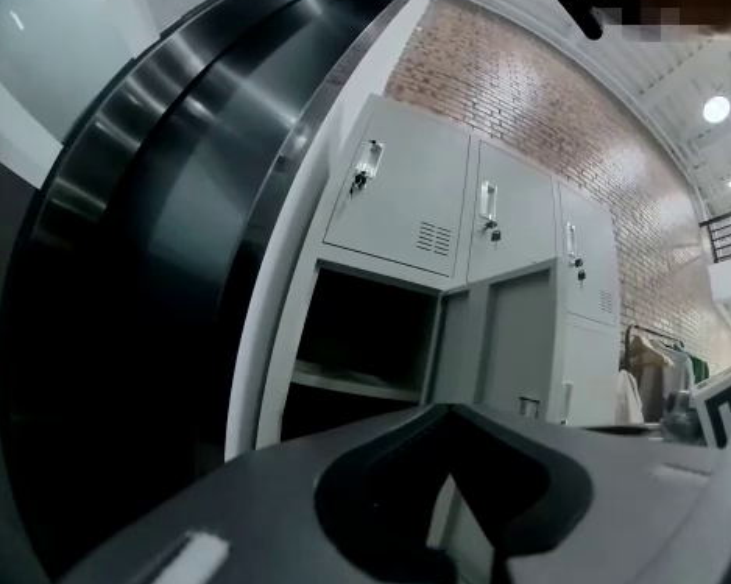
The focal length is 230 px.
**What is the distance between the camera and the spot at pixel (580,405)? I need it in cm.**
38.5

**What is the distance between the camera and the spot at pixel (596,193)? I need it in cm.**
89.6

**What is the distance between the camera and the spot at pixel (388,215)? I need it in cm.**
43.9

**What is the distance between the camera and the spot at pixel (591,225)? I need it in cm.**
48.5

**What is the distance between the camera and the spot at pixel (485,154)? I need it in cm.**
49.5

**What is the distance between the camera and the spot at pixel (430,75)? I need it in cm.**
101.1

